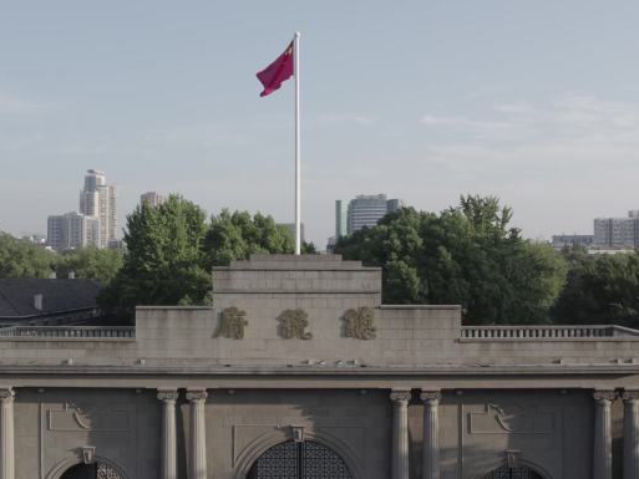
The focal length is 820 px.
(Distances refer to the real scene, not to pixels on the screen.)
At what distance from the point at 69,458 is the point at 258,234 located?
29829mm

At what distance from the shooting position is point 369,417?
25.9 m

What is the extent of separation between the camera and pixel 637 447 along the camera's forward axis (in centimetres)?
2517

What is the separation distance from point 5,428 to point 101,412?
2.91 m

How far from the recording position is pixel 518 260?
157ft

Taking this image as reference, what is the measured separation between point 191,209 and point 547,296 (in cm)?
3264

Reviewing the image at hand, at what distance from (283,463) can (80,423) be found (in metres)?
6.60

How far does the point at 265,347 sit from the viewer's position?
1003 inches

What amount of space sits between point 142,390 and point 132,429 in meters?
1.36

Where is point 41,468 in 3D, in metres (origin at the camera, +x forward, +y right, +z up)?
(25.91, -8.72, -7.20)

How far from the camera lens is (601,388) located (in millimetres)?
25233

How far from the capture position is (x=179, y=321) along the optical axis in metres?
25.5

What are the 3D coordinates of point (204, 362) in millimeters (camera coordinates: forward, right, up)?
(25404, -3531, -3801)

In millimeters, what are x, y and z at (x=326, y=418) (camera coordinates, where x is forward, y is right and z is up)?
(25890, 235, -5637)

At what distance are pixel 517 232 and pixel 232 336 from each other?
1512 inches

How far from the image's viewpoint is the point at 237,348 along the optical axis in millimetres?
25432

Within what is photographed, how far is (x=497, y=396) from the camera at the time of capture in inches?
1018

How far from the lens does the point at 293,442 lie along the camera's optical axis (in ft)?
87.9
